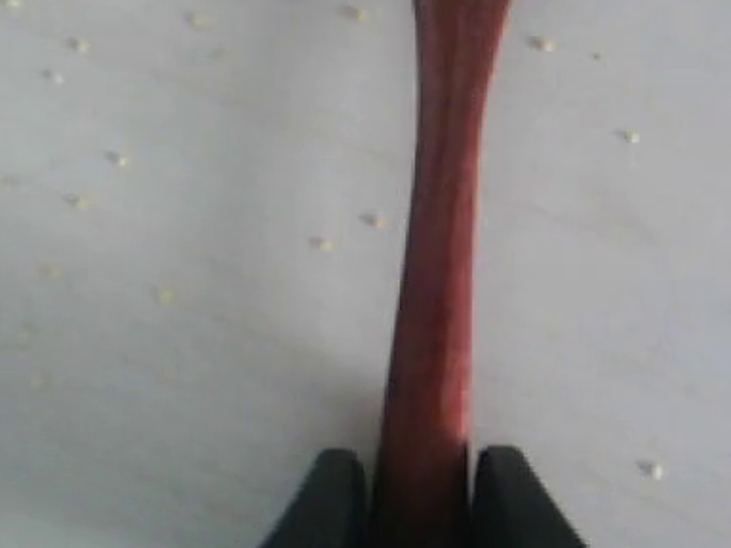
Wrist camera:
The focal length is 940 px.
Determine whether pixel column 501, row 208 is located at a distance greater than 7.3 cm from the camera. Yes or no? Yes.
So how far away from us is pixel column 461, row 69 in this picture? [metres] Around 0.107 m.
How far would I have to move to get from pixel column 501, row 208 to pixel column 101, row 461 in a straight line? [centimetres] About 6.2 cm apart.
